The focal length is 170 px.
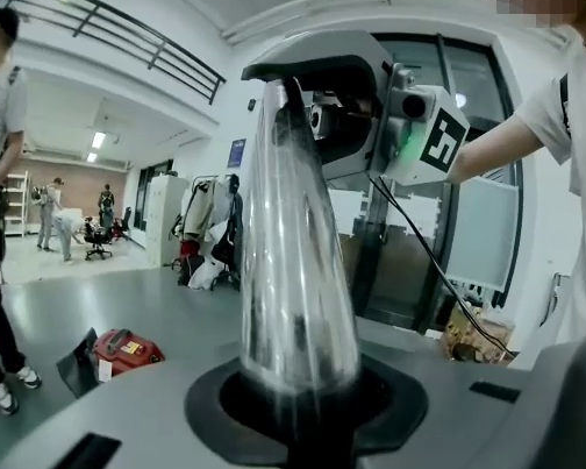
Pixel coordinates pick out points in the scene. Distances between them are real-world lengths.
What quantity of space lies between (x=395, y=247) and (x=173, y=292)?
2.83 metres

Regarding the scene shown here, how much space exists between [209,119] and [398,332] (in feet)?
14.76

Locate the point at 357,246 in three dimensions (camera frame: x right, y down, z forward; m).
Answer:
(0.827, 0.143, 2.166)

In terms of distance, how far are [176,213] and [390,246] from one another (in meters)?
3.72

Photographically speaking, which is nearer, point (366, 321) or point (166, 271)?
point (366, 321)

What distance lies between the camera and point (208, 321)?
1509mm

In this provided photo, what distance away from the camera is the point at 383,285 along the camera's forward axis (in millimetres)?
2006

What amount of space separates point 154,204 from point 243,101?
2.67 metres

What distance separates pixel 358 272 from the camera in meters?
2.15

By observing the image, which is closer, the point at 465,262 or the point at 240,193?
the point at 465,262

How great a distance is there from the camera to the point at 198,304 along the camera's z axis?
1.79 m

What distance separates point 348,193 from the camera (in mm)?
2232

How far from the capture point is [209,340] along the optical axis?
124.3 cm

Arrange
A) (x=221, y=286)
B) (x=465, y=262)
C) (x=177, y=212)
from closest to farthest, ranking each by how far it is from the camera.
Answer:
(x=465, y=262)
(x=221, y=286)
(x=177, y=212)

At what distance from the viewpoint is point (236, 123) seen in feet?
9.00

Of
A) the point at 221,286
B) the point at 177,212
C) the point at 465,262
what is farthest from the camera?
the point at 177,212

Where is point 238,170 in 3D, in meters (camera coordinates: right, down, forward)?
(-0.846, -1.007, 2.658)

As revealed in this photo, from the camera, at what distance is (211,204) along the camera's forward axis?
226.0 centimetres

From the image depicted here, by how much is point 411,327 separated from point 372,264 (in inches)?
38.90

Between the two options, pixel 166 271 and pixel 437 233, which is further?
pixel 166 271

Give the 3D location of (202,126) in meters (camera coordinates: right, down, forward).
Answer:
(-1.637, -1.982, 2.796)

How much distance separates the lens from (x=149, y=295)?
172.6 cm

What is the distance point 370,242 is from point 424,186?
3.211 ft
